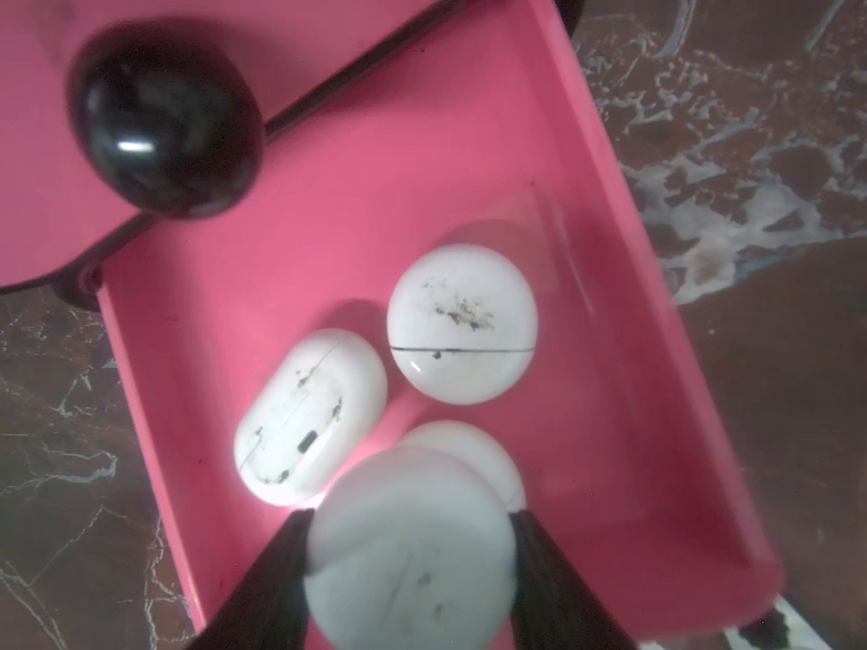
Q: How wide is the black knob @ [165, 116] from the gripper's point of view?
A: 1.1 inches
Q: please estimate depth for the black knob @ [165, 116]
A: 2.3 inches
